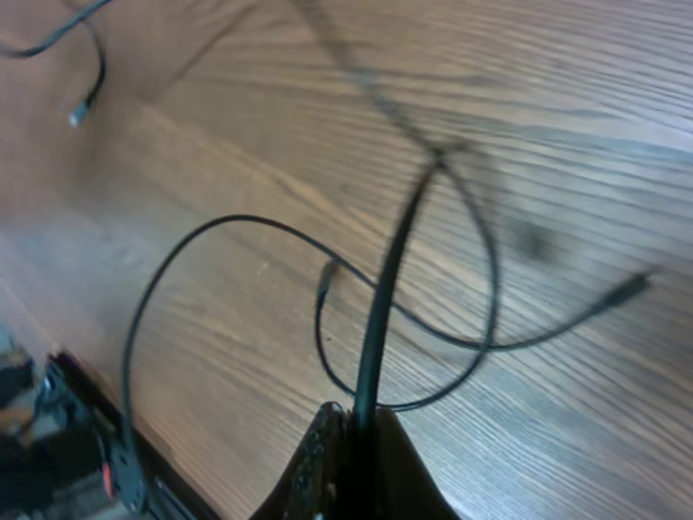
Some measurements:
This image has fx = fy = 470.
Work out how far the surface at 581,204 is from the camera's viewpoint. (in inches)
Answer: 10.8 in.
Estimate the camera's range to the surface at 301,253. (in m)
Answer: 0.403 m.
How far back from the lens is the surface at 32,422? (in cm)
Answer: 61.3 cm.
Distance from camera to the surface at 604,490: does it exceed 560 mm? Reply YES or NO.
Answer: NO.
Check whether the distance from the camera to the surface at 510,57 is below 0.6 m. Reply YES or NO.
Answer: YES.
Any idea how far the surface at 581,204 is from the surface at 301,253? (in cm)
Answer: 22.2 cm.
